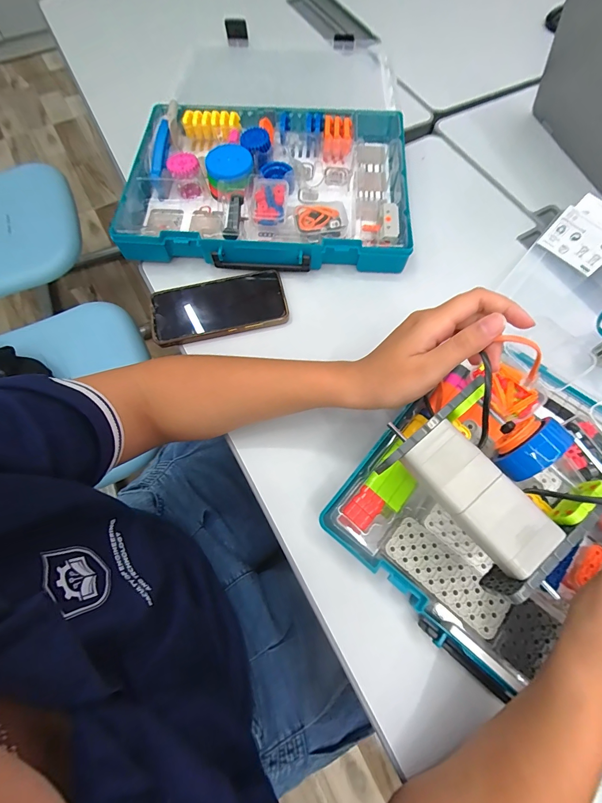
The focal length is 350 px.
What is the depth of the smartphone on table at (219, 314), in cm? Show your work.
Edge pixels: (151, 322), (284, 295)
Actual size ~ 16.5 cm
Apparent size = sqrt((284 - 151)**2 + (322 - 295)**2) = 136 px
Distance from the camera = focal length * actual size / apparent size = 350 * 16.5 / 136 = 42.5 cm
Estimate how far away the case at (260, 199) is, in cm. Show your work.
Edge pixels: (124, 184), (409, 194)
Actual size ~ 38.3 cm
Apparent size = sqrt((409 - 124)**2 + (194 - 184)**2) = 285 px
Distance from the camera = focal length * actual size / apparent size = 350 * 38.3 / 285 = 47.0 cm
